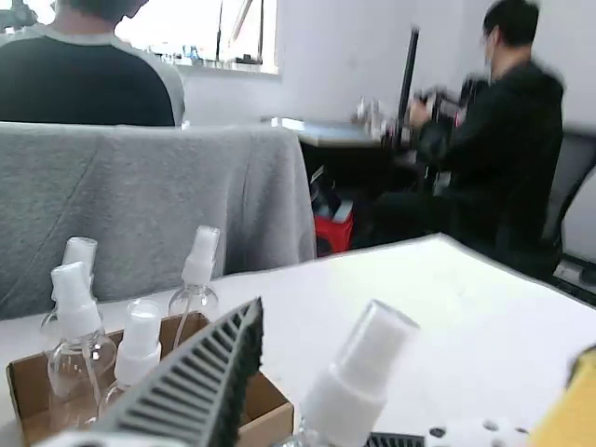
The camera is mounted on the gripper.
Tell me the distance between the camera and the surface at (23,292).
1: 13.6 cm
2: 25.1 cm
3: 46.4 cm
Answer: 3
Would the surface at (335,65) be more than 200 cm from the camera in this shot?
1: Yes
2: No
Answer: 1
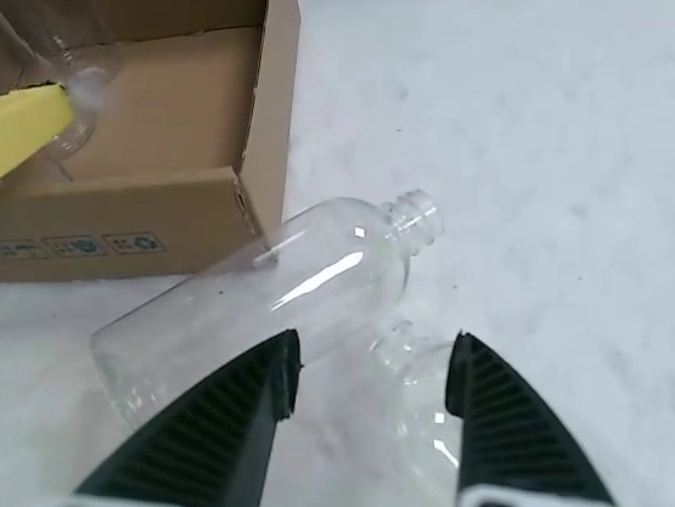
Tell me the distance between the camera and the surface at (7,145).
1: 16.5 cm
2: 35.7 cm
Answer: 1
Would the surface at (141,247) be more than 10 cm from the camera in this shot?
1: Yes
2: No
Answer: 1
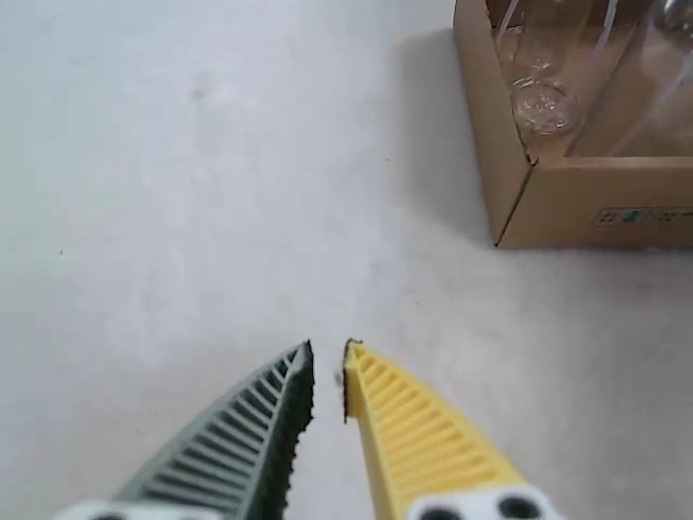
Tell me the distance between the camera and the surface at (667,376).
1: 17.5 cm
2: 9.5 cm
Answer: 1
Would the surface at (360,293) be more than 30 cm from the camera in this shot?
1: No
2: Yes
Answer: 1
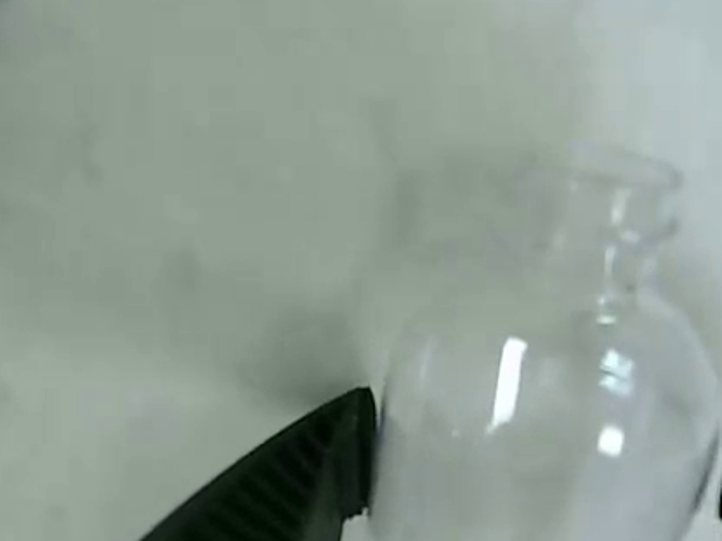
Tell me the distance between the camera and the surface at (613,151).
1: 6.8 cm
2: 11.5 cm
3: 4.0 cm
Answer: 2
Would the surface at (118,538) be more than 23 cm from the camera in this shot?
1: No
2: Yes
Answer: 1
